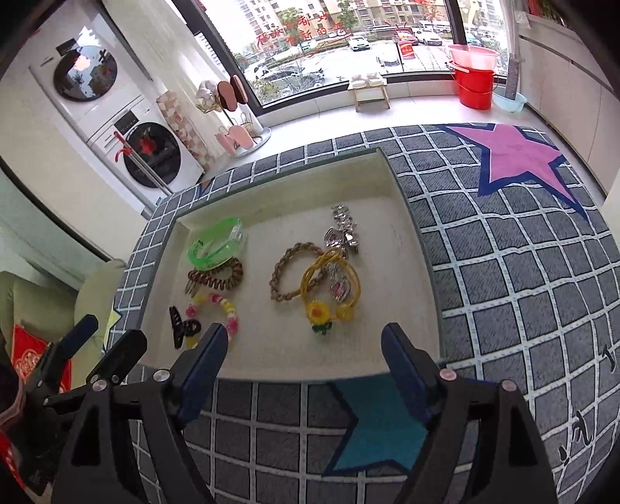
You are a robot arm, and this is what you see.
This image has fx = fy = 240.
(1) Between point column 168, row 108 and point column 347, row 375, which is nearer the lens? Reply in plain English.
Solution: Point column 347, row 375, I think.
(2) Between point column 164, row 163 and point column 131, row 425, which is nearer the lens? Reply in plain English.
Solution: Point column 131, row 425, I think.
(3) Between point column 491, row 379 and point column 226, row 110, which is nearer the lens? Reply in plain English.
Solution: Point column 491, row 379, I think.
